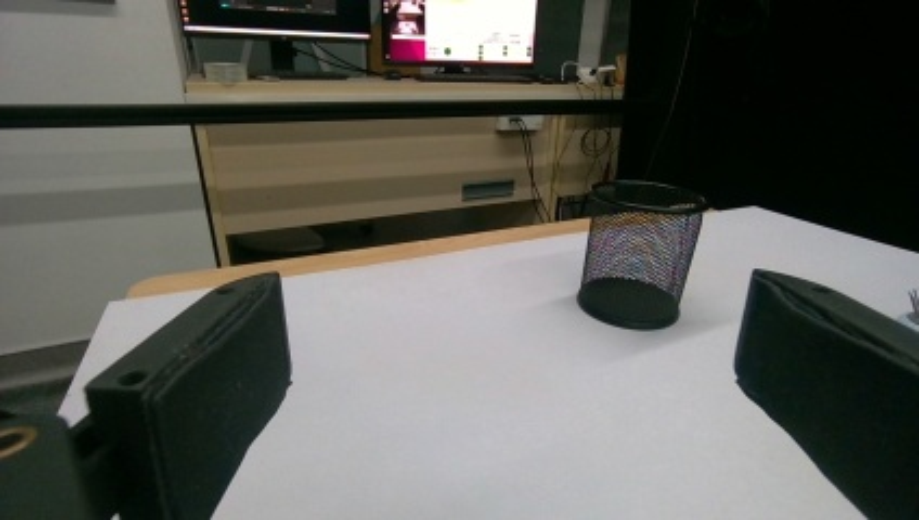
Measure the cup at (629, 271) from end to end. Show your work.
Physical span ≈ 12.2 cm
Edge pixels: (617, 323), (652, 182)
Span in pixels = √((652 − 617)² + (323 − 182)²) = 145 px
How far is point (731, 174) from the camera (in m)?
1.519
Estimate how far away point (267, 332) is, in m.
0.083
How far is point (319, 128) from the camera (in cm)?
137.4
